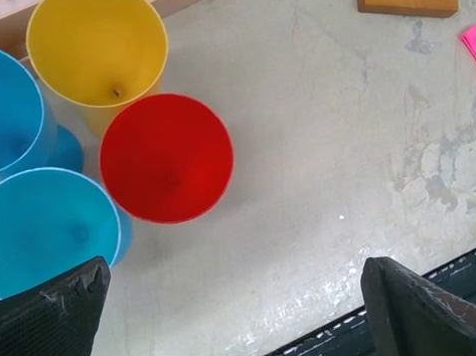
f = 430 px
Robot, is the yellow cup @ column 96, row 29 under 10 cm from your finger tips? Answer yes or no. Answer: no
